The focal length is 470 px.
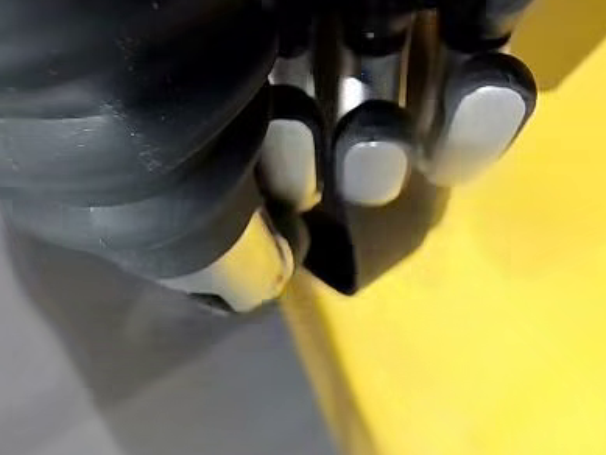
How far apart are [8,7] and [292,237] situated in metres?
0.076

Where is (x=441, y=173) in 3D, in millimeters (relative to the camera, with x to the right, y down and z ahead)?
(33, -13, 113)

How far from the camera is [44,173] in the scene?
0.172 ft

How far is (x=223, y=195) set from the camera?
0.068 metres

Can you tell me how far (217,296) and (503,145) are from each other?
0.069 metres

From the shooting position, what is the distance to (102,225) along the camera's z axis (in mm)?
63

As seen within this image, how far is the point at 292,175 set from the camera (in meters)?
0.103

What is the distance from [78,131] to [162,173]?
1.1 cm

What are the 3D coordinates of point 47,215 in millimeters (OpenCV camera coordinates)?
(-34, -2, 63)

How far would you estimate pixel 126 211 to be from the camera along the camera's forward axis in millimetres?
62

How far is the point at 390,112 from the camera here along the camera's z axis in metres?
0.103

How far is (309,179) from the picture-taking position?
0.105m

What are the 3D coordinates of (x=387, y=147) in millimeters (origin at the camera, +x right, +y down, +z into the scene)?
(19, -18, 104)

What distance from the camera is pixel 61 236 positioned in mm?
66

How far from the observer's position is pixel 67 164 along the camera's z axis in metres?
0.051
